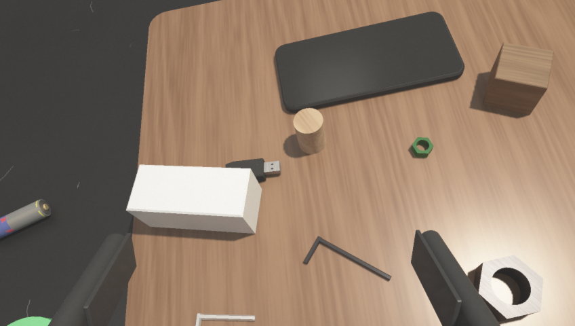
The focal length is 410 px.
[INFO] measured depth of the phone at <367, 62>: 32.9 centimetres
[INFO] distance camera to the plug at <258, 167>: 29.9 centimetres
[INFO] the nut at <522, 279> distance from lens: 23.9 centimetres
